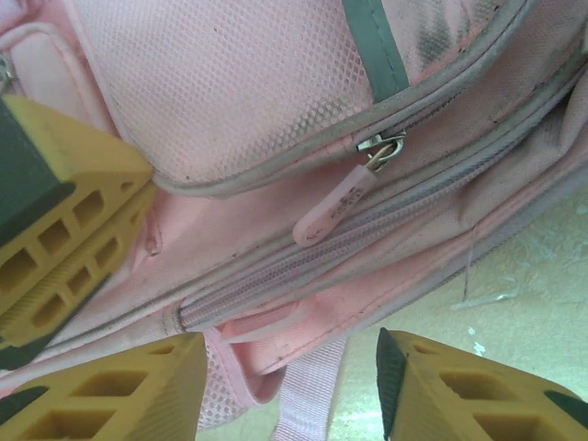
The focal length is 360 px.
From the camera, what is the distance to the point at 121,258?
124mm

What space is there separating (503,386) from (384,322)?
0.312 ft

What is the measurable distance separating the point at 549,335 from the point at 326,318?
83 millimetres

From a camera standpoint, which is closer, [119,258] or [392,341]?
[392,341]

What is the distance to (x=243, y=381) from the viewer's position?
0.144 m

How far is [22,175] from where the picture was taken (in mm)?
83

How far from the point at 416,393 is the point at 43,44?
0.170 meters

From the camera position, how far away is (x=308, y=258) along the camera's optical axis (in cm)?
12.2

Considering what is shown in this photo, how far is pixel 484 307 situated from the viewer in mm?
143

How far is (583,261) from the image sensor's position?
129 millimetres

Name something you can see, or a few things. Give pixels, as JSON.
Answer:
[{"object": "mesh pocket", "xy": [230, 83]}]

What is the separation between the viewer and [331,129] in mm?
100

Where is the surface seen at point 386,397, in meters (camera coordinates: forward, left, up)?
(0.088, -0.023, -0.044)

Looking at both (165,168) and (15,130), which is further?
(165,168)

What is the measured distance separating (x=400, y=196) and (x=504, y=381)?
0.062 meters

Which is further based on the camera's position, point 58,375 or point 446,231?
point 446,231

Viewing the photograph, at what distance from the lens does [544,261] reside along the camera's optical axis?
0.134 meters

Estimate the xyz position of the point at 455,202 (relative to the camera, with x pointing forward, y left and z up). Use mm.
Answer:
(122, -55, 5)
